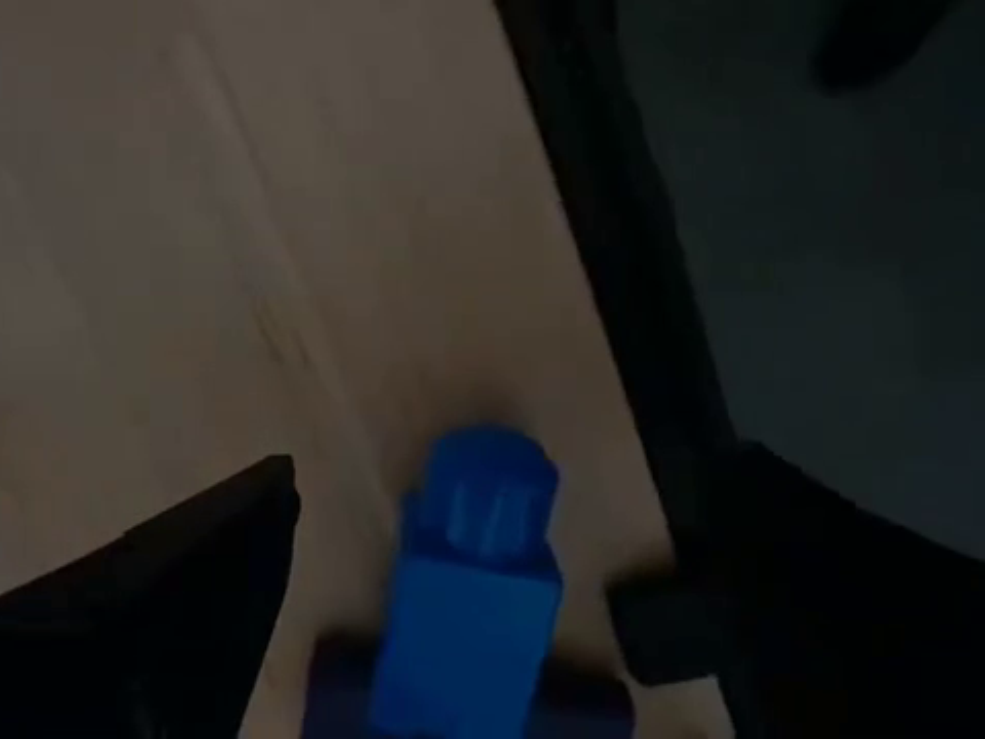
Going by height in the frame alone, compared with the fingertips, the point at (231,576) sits lower.
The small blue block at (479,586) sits 2.7 centimeters from the gripper's fingertips.
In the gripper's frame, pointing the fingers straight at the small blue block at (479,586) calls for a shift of 0.5 centimeters left and 2.5 centimeters down.
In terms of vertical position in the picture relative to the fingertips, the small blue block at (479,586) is further down.
